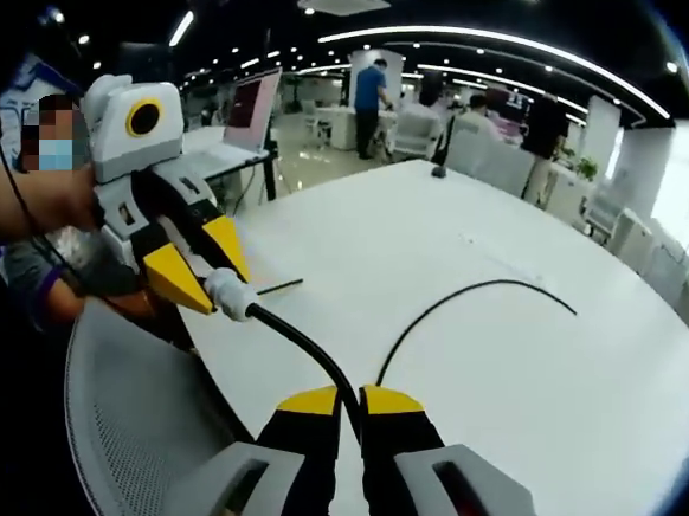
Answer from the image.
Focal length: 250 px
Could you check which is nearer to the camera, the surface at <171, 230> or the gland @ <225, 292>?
gland @ <225, 292>
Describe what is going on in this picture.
Yellow-tipped grippers hold a black cable with a white fitting on its end above a white table, with people and desks in an office behind.
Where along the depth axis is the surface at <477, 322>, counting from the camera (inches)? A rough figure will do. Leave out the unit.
15
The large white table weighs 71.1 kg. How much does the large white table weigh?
The large white table weighs 71.1 kg.
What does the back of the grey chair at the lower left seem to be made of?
Plastic mesh
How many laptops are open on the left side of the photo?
There is one open laptop.
